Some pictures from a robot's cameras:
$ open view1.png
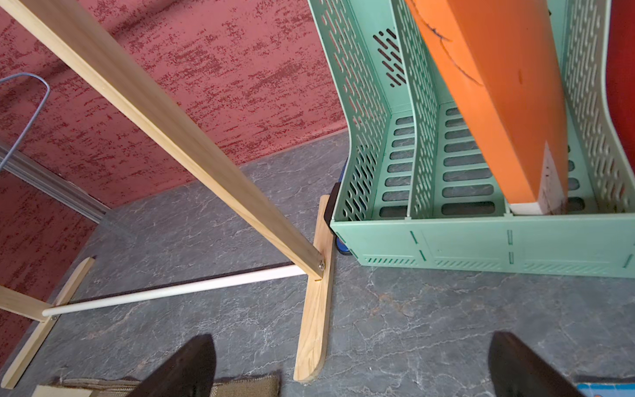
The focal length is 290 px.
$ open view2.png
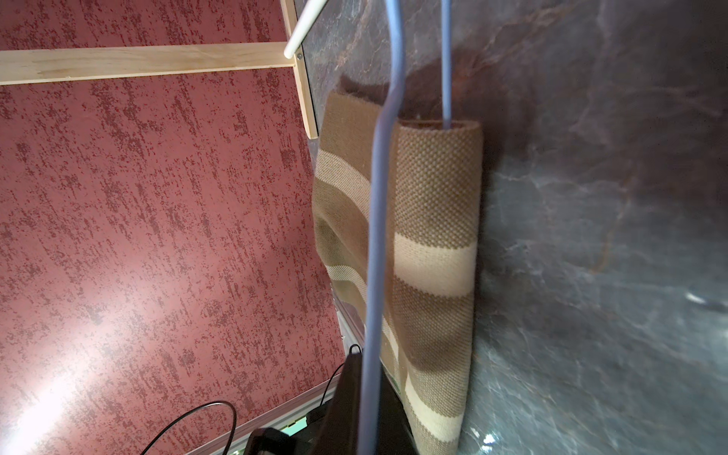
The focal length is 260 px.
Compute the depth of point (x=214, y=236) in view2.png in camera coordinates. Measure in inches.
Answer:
20.7
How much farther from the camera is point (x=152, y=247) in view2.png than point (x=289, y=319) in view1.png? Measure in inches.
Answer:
4.5
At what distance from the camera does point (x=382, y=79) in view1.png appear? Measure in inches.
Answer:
16.9
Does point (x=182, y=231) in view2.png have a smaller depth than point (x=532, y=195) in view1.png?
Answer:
no
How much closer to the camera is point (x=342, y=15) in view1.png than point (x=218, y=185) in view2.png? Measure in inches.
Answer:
6.4
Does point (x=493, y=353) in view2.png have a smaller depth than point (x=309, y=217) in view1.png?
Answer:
yes
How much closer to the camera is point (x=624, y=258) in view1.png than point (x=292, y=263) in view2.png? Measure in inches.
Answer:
16.0
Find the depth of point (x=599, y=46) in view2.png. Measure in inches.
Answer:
3.3
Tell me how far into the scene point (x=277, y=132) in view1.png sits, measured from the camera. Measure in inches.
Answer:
23.8
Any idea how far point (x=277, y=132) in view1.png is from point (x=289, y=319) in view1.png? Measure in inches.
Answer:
14.0
